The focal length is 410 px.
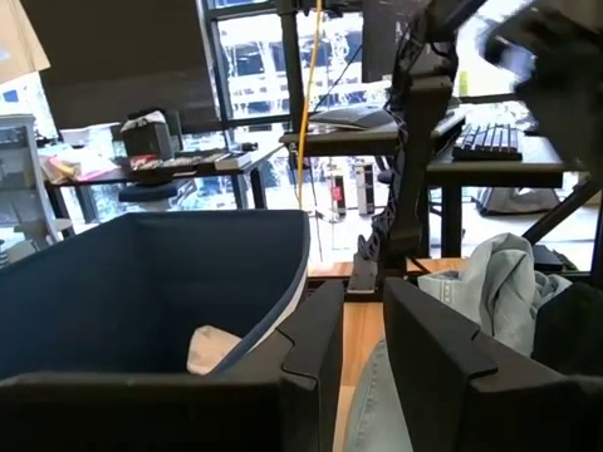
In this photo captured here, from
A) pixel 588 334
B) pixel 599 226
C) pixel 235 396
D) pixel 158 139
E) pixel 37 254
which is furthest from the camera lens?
pixel 158 139

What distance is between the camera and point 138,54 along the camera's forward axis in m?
3.171

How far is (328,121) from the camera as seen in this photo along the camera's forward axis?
4.663 ft

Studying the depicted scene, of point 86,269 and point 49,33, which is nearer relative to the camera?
point 86,269

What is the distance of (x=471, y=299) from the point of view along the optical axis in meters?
0.447

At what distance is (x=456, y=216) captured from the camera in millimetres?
1213

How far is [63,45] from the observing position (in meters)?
3.224

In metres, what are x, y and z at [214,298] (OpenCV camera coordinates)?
(-0.123, 0.103, 0.582)

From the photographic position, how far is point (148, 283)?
598 millimetres

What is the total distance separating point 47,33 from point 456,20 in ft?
12.095

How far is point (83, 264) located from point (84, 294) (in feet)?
0.119

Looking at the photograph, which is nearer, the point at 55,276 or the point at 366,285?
the point at 55,276

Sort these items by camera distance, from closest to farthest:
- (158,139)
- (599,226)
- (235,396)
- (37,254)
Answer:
(235,396) < (37,254) < (599,226) < (158,139)

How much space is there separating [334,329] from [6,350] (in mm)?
444

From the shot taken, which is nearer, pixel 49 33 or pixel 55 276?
pixel 55 276

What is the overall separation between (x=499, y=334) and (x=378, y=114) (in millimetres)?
1109

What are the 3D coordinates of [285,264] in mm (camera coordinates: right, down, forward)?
(-20, 51, 542)

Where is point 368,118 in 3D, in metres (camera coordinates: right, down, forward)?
(0.234, -0.372, 1.401)

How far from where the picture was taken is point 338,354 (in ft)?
0.273

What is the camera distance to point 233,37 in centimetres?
315.7

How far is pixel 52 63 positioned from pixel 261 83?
1.653 meters

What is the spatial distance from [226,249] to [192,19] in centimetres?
301.6

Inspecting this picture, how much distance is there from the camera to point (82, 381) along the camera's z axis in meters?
0.036
